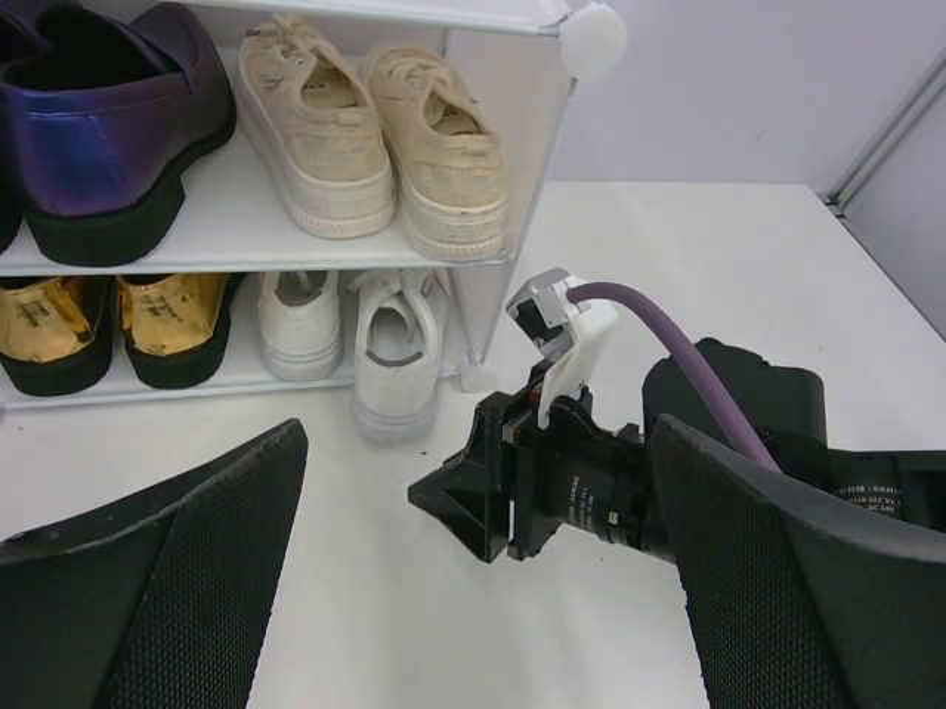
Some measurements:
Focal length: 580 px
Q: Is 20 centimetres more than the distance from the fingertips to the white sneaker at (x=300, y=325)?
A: No.
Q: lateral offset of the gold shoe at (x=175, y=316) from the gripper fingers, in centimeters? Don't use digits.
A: Left by twenty-three centimetres.
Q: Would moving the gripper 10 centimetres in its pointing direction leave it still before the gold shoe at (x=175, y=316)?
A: Yes.
